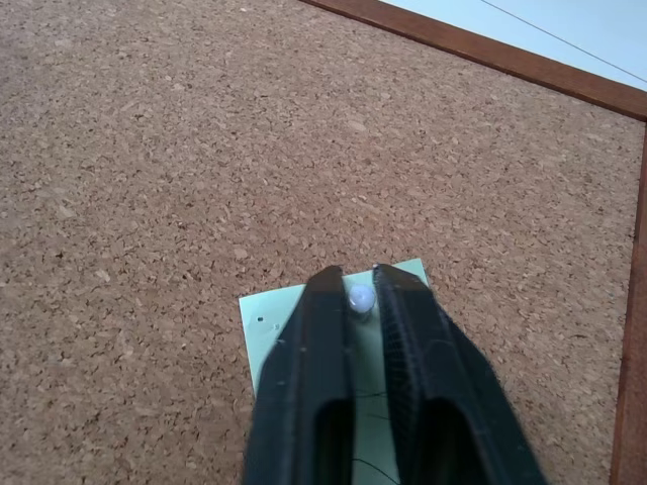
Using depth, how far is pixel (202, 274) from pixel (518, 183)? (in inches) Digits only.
4.1

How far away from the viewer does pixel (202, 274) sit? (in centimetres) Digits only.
10.6

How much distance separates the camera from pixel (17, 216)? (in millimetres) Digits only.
111

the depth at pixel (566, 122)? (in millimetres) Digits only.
151

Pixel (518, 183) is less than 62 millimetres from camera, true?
No.

